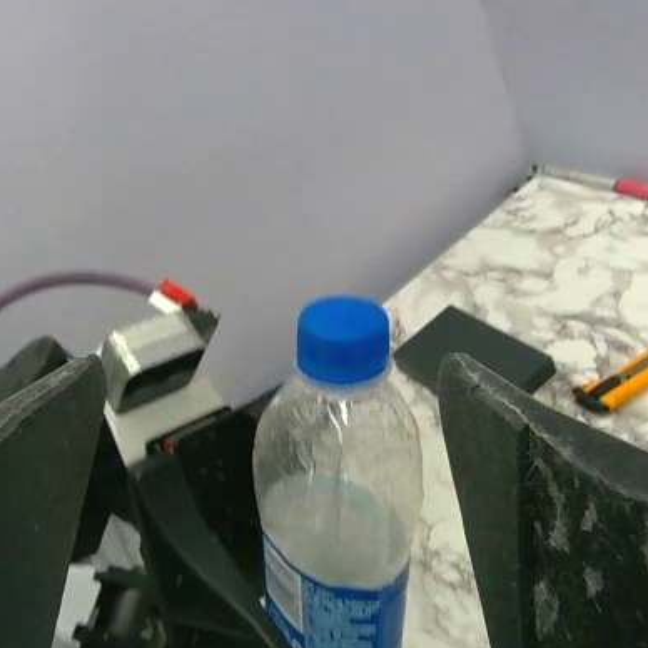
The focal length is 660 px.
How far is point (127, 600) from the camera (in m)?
0.532
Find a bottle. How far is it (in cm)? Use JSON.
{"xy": [334, 455], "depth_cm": 21.2}
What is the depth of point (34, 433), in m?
0.111
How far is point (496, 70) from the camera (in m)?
0.933
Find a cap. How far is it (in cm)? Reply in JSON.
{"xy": [343, 331], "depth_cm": 20.0}
